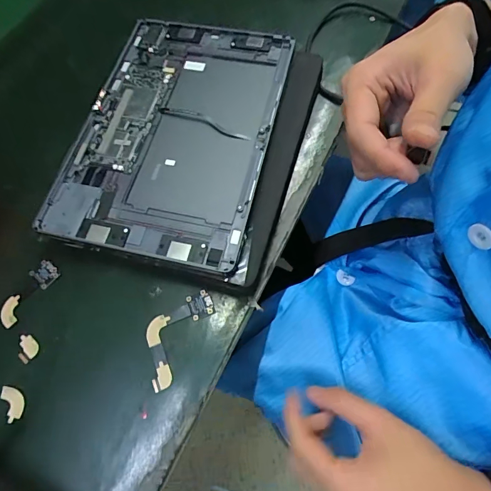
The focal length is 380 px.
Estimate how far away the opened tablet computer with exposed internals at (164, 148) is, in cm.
34.1
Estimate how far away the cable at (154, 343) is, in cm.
29.5
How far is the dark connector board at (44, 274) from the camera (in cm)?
31.5
